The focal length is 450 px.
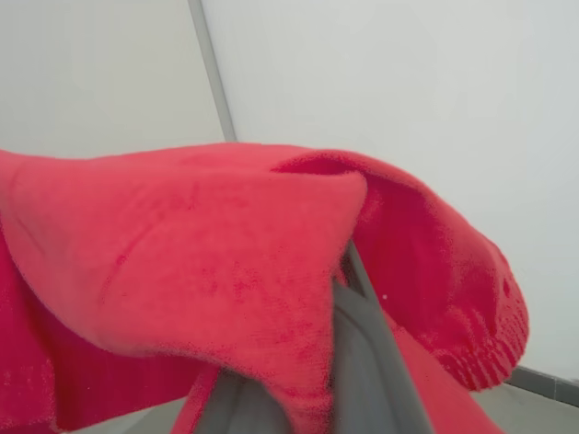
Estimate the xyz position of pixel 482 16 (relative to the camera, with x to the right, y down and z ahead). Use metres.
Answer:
(0.257, -0.264, 0.608)

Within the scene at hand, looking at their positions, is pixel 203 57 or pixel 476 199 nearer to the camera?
pixel 476 199

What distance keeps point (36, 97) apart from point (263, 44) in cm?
41.8

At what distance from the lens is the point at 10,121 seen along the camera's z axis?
0.682 metres

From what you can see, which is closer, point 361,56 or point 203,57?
point 361,56

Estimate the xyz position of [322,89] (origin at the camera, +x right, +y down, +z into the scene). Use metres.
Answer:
(0.065, -0.230, 0.839)

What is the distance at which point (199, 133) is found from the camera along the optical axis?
943 mm

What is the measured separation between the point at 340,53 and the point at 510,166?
0.338 metres

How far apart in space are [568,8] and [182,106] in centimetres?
65.2

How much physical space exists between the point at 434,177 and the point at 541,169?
160mm

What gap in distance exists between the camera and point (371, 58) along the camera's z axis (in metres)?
0.747

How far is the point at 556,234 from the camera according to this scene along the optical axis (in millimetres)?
626

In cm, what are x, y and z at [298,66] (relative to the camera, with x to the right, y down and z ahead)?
(2.2, -27.8, 86.0)

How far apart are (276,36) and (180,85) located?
206 millimetres

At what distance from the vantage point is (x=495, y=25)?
23.69 inches

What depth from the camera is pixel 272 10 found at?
2.827 feet

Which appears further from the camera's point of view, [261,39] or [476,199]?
[261,39]

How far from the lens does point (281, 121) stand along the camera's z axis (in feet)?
3.076

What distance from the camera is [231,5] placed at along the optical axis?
928 mm

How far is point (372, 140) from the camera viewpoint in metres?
0.796

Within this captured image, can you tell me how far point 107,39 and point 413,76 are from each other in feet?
1.679
